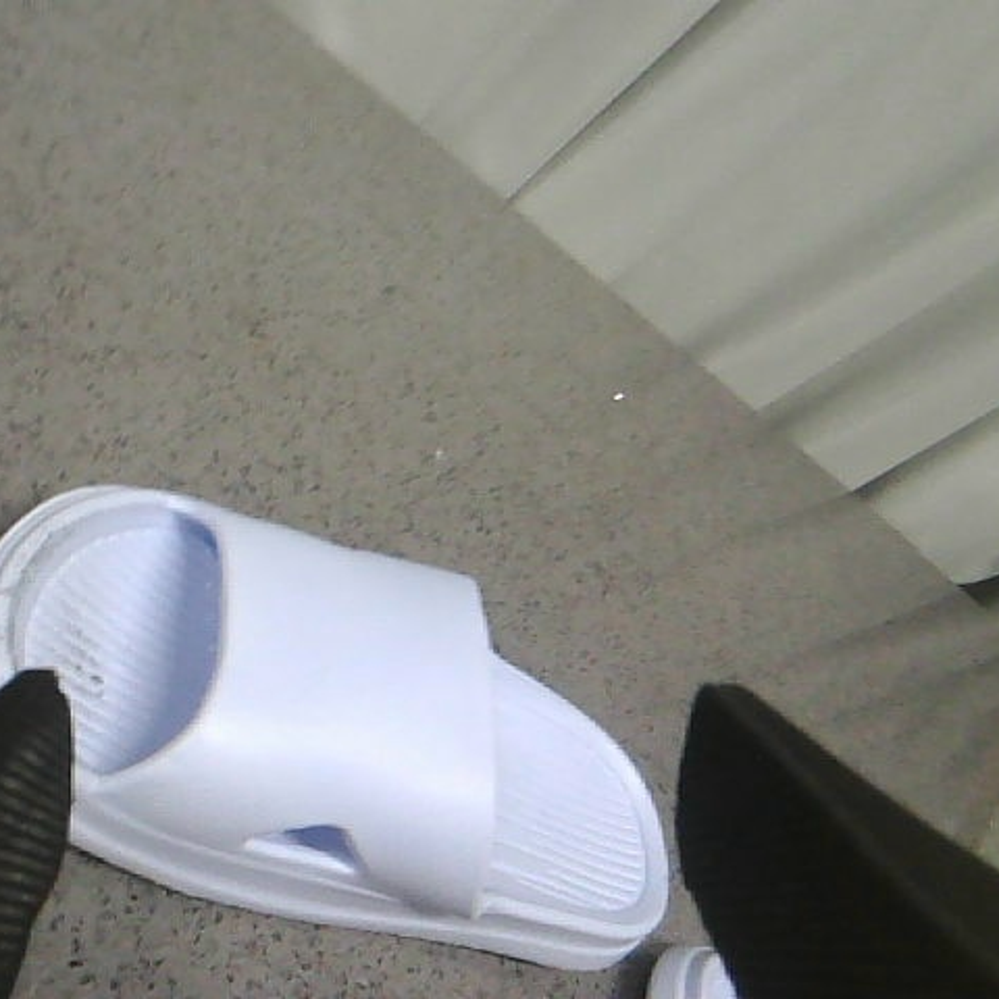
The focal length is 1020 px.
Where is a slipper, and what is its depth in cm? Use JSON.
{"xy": [311, 744], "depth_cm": 23.4}
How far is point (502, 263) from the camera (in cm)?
55.5
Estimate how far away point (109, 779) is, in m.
0.215
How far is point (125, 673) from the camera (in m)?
0.244
